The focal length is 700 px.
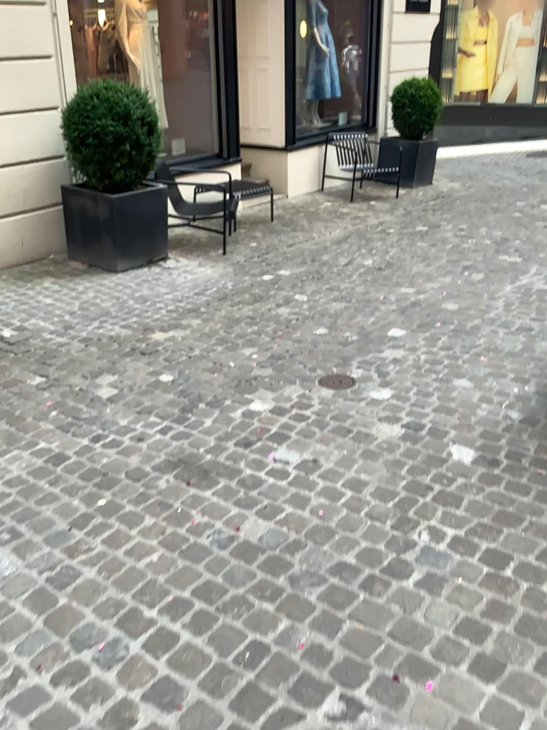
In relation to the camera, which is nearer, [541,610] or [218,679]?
[218,679]

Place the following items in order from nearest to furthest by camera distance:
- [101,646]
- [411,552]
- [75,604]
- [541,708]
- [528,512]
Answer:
[541,708], [101,646], [75,604], [411,552], [528,512]

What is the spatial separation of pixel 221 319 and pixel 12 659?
8.93 feet

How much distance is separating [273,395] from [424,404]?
684 millimetres

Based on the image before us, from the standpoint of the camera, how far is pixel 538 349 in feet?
11.9

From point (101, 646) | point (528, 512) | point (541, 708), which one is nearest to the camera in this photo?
point (541, 708)

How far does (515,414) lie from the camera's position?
297 centimetres

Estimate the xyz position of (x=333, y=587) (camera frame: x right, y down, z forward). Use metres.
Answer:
(0.17, 0.64, 2.04)

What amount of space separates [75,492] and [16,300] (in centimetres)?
273

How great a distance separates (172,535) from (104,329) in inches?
86.7

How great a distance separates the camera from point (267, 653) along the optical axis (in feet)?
5.96

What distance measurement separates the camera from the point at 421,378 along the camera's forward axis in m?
3.35

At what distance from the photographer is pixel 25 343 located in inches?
161

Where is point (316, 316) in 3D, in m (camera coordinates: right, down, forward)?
(0.27, -0.30, 4.29)

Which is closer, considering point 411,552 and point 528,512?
point 411,552

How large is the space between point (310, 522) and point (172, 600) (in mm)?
546

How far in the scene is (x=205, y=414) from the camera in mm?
3108

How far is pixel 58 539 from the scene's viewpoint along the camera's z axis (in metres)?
2.31

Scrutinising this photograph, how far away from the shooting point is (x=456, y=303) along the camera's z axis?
4.39m

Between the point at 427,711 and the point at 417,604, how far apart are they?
0.35m

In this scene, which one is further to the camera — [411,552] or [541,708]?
[411,552]

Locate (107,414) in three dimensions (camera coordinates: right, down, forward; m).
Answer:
(-0.75, 0.22, 3.14)

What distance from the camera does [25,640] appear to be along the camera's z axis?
1.91 m
